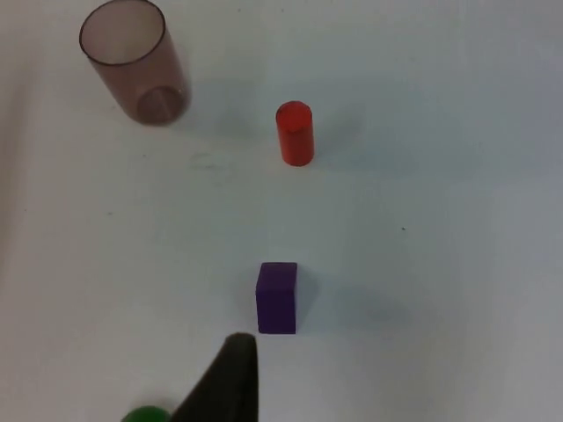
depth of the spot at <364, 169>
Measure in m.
0.473 m.
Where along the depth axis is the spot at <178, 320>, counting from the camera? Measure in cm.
42.8 cm.
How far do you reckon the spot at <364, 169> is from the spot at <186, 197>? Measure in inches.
6.3 in.
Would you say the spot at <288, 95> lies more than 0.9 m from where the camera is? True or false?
False.
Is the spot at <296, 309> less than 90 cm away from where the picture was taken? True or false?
True.
